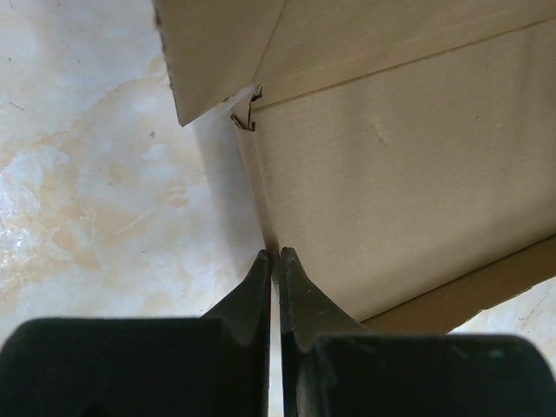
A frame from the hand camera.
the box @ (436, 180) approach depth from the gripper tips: 2.1 inches
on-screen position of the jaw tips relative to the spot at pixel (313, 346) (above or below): above
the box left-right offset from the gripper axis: 3.2 inches right
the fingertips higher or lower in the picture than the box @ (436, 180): lower
